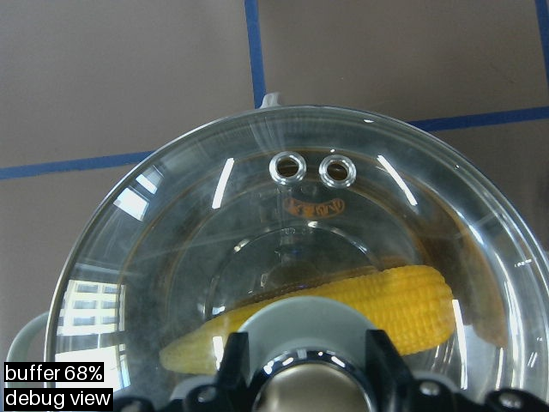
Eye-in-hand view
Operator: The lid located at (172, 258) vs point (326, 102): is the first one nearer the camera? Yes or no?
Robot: Yes.
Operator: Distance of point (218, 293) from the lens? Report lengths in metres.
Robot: 0.280
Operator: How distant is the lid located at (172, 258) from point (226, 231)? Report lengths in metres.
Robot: 0.042
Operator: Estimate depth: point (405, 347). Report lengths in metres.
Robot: 0.224
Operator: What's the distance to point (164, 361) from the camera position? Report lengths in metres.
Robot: 0.239
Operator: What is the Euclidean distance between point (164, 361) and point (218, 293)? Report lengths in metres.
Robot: 0.059
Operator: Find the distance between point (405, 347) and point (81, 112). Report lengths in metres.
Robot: 0.304
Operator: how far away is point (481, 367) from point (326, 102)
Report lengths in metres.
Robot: 0.217
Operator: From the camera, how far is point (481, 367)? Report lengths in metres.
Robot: 0.214
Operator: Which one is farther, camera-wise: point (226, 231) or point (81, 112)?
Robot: point (81, 112)
